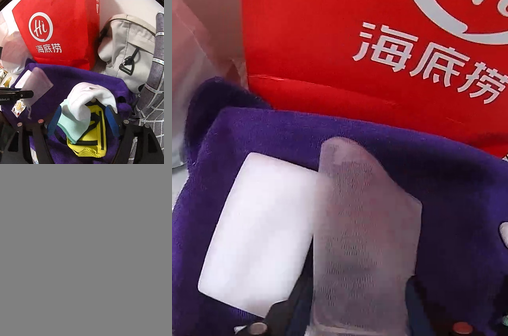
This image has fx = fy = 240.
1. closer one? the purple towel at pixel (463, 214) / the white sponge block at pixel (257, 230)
the white sponge block
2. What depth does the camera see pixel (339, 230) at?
11.7 cm
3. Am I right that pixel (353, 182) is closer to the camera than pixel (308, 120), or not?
yes
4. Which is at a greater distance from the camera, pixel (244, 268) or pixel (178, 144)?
pixel (178, 144)
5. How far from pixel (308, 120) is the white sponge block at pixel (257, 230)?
7.6 cm
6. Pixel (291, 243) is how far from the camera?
11.1 cm
